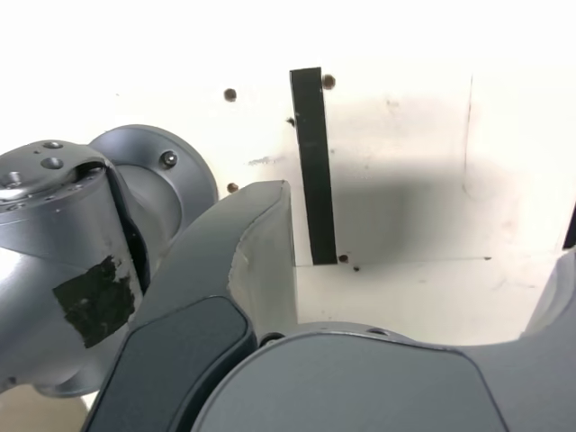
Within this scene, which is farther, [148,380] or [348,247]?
[348,247]

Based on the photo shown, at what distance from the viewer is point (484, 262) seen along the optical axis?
0.27 metres

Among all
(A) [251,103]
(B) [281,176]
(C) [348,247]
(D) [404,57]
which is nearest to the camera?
(D) [404,57]

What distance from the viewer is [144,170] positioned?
0.24 metres

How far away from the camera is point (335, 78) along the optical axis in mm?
220

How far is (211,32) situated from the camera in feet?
0.70

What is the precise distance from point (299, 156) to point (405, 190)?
0.262ft

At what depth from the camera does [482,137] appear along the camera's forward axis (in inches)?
9.02

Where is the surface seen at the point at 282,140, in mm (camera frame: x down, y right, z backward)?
(-52, -2, -242)

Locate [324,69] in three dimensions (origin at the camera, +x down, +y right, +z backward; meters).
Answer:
(-0.092, 0.024, -0.218)

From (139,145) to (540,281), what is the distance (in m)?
0.32

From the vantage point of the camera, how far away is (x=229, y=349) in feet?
0.21

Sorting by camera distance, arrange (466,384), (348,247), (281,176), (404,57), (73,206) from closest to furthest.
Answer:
(466,384)
(73,206)
(404,57)
(281,176)
(348,247)

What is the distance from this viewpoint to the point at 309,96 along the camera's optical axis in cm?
22.7

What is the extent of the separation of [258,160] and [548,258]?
233 millimetres

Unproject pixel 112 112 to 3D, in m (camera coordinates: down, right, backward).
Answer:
(-0.072, -0.121, -0.243)

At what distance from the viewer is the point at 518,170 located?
0.779 feet

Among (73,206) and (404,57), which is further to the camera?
(404,57)

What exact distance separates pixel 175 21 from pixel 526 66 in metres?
0.21

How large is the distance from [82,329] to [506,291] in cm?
30.2

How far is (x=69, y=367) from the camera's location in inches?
6.93

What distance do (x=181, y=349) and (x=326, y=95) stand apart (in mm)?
196

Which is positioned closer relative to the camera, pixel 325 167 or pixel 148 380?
pixel 148 380
